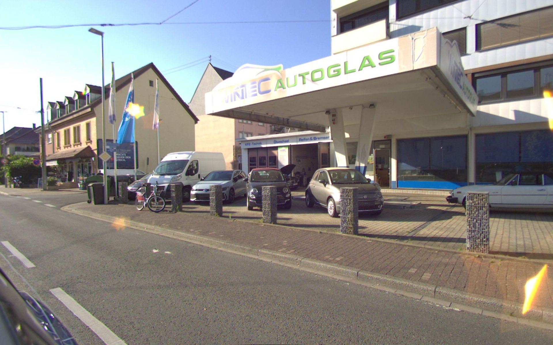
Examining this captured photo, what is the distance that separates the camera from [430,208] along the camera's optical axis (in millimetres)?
10199

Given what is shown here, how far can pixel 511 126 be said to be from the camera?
43.1 feet

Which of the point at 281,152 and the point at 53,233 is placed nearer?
the point at 53,233

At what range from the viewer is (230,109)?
1030 centimetres

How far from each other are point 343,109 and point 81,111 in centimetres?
2733

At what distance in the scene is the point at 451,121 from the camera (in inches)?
556

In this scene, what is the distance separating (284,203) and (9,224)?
8.99 m

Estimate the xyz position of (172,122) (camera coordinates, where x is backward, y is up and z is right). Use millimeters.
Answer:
(-33642, 5527, -11665)

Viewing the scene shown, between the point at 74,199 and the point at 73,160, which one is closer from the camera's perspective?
the point at 74,199

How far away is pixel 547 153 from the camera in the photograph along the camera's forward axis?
12.5 metres

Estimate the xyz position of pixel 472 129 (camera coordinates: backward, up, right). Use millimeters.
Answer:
(-14091, 2015, 9813)

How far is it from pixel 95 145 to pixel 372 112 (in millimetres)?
26387

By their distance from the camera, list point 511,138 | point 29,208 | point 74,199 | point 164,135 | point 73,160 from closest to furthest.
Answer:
point 511,138 < point 29,208 < point 74,199 < point 73,160 < point 164,135

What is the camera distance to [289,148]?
2220 centimetres

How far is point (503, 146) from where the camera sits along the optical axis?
44.0 feet

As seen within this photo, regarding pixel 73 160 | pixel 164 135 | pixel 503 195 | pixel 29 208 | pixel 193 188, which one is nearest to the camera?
pixel 503 195

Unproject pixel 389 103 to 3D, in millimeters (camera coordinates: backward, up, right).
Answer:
(-11671, 2672, 4765)

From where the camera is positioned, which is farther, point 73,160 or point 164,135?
point 164,135

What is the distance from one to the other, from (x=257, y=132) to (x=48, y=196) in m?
28.2

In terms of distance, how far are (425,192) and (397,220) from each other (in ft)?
27.6

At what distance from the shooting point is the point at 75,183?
30398 mm

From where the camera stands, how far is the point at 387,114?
14.1 meters

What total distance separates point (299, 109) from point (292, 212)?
4.76 m
